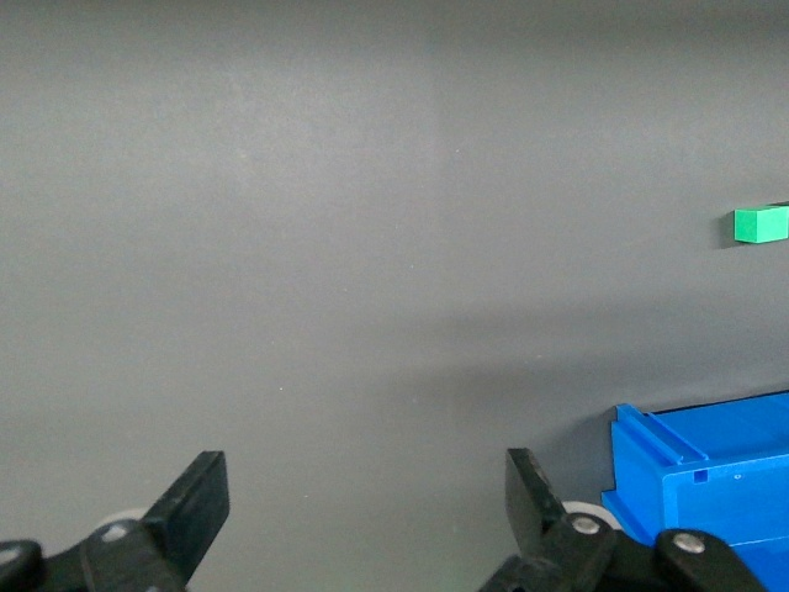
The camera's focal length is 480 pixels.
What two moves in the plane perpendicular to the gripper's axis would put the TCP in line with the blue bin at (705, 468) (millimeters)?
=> Right: 298 mm, down: 118 mm.
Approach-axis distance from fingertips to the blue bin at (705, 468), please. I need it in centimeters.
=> 27.0 cm.
